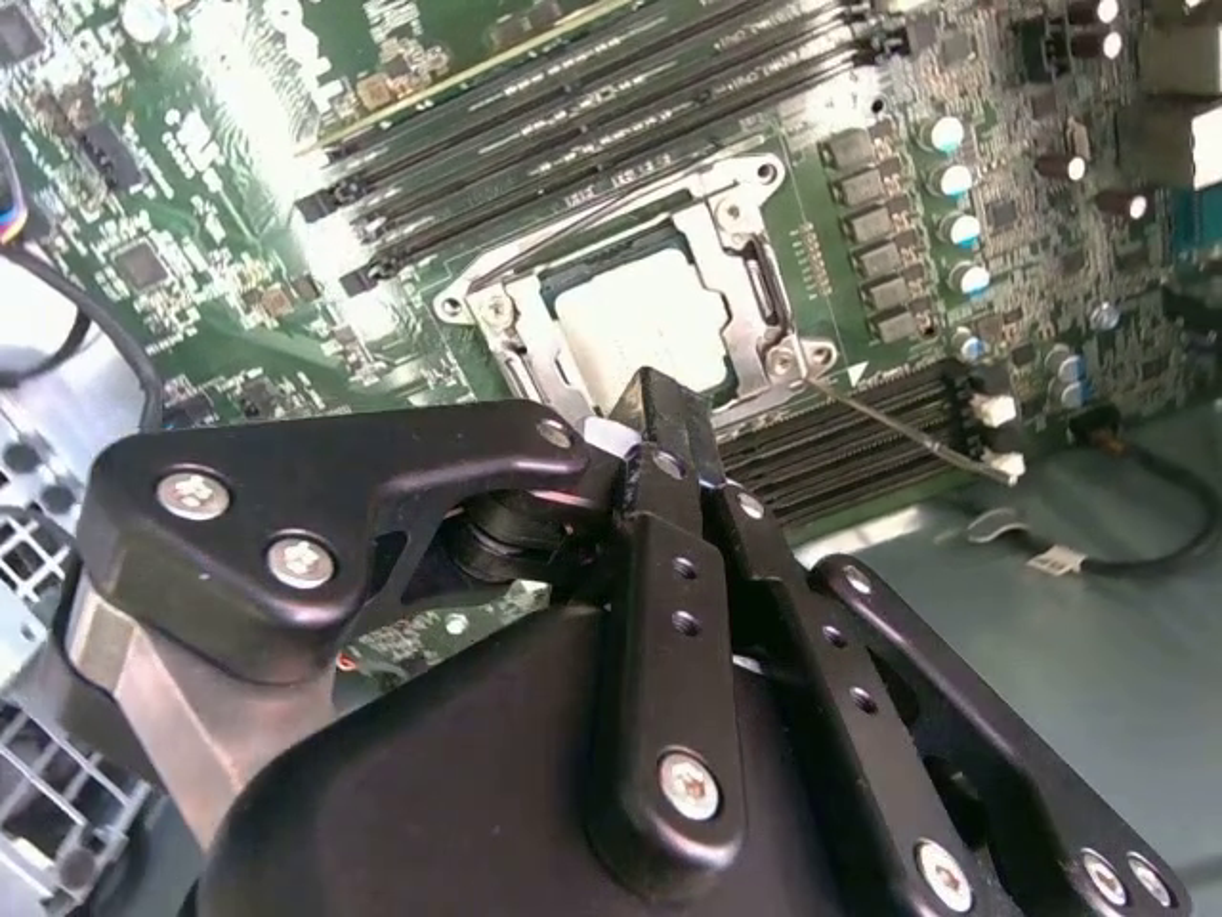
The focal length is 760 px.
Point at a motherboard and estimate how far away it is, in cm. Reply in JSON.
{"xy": [340, 205], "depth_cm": 19.8}
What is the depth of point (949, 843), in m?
0.069
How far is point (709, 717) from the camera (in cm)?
7.1
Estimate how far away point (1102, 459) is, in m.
0.237
